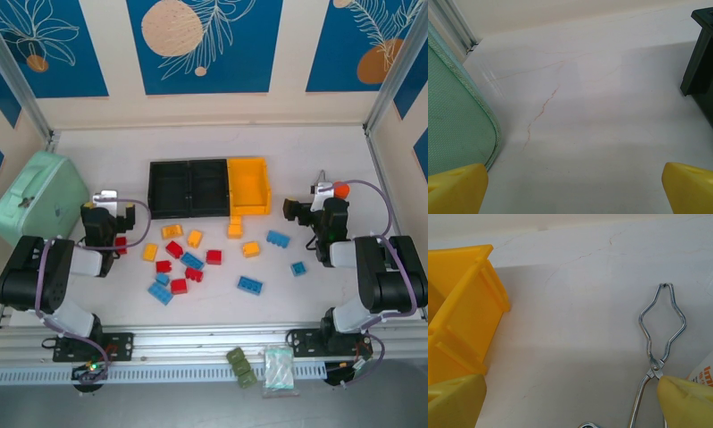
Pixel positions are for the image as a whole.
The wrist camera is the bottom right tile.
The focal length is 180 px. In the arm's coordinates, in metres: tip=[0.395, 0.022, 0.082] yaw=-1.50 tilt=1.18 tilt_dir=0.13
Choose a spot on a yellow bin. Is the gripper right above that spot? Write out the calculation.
Yellow bin: pixel (464, 303)
Where the gripper would land: (582, 414)
Offset right in the image ≈ -0.097 m
Offset up in the image ≈ 0.076 m
Image right, in the arm's axes = (cos(yaw), sin(yaw)) = (cos(-1.50), sin(-1.50)) = (0.071, -0.997)
Image up, in the arm's axes = (-sin(yaw), cos(yaw)) = (0.997, 0.071)
Move = offset right × image right + offset up × image up = -0.097 × (0.071, -0.997) + 0.076 × (0.997, 0.071) = (0.069, 0.102) m
Goal = tip + move = (0.395, 0.022) + (0.069, 0.102) = (0.464, 0.124) m
Distance to move = √(0.069² + 0.102²) = 0.123 m
Lined up (within 0.02 m)? 0.123 ≥ 0.02, so no
